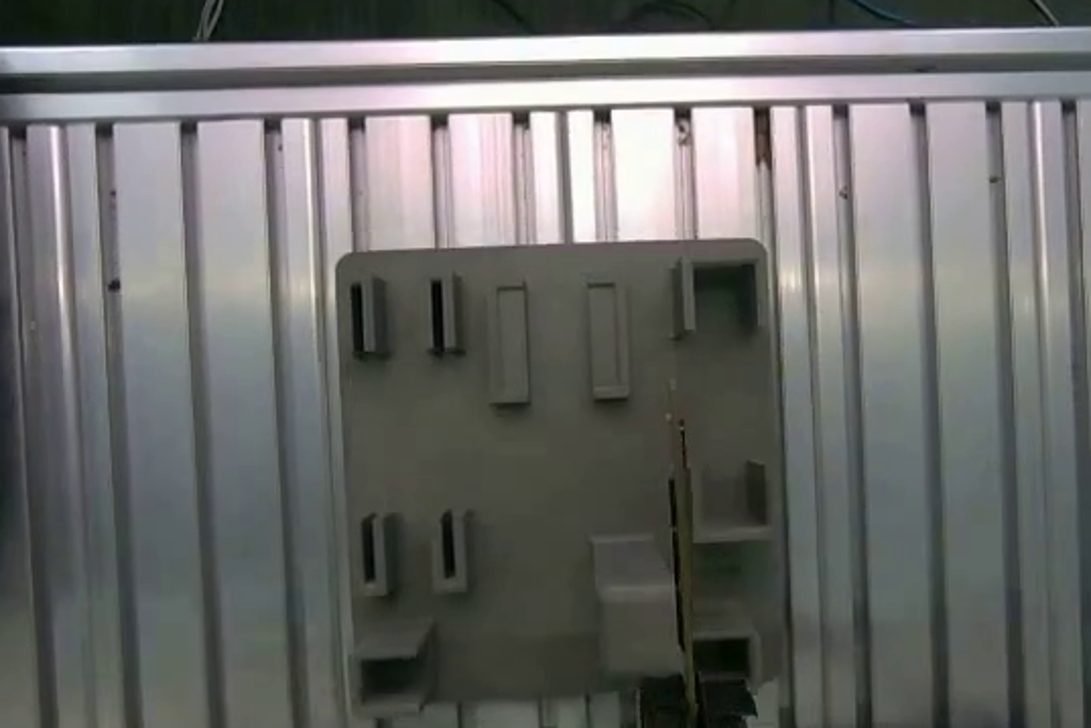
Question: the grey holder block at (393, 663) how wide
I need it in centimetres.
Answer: 3.7 centimeters

